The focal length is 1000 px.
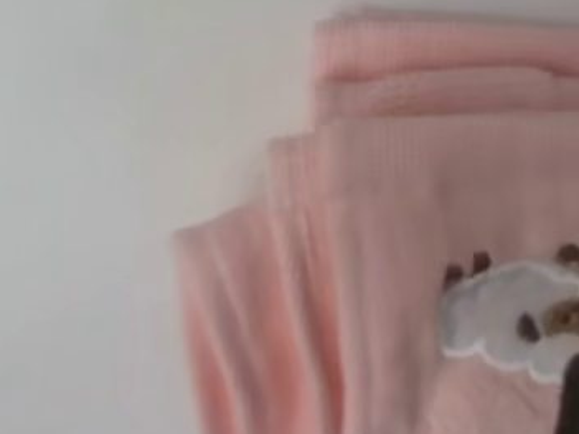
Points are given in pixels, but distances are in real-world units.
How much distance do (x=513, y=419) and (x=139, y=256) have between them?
3.65 inches

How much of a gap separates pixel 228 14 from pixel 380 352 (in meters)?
0.08

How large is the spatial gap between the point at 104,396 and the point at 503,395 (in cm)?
9.2

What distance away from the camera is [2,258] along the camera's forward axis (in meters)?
0.23

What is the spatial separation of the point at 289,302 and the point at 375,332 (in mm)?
20

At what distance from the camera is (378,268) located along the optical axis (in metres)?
0.23

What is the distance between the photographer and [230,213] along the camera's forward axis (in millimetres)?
228

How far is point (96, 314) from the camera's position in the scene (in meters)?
0.23

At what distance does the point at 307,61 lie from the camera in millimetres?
220

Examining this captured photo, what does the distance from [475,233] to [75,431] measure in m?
0.10

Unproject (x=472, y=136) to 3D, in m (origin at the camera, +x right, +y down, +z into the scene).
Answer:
(0.040, -0.018, 0.224)

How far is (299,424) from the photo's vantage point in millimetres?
242

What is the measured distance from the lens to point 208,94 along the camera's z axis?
8.68 inches

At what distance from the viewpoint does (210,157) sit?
224mm

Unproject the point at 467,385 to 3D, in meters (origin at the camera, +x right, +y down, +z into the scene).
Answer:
(0.040, 0.038, 0.237)

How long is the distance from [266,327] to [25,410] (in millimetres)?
61

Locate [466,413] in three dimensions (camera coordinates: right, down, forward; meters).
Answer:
(0.040, 0.044, 0.238)

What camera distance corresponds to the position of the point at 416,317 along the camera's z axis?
0.762 ft
